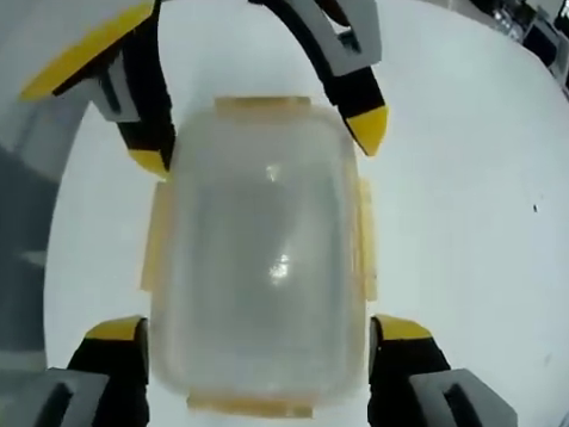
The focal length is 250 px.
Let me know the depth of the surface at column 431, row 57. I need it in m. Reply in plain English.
Relative to the camera, the surface at column 431, row 57 sits at a depth of 0.281 meters.
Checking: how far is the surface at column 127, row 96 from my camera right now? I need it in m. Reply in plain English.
From the lens, the surface at column 127, row 96 is about 0.085 meters away.
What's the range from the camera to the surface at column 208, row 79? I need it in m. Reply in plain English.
The range from the camera to the surface at column 208, row 79 is 0.250 meters.
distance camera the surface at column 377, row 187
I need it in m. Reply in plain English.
The surface at column 377, row 187 sits 0.212 meters from the camera.
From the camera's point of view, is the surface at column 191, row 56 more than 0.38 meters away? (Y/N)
N.
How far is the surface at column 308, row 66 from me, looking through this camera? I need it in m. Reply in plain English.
Looking through the camera, the surface at column 308, row 66 is about 0.258 meters away.
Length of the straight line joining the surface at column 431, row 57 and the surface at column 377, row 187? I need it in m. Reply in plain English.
Going straight from the surface at column 431, row 57 to the surface at column 377, row 187 covers 0.262 meters.
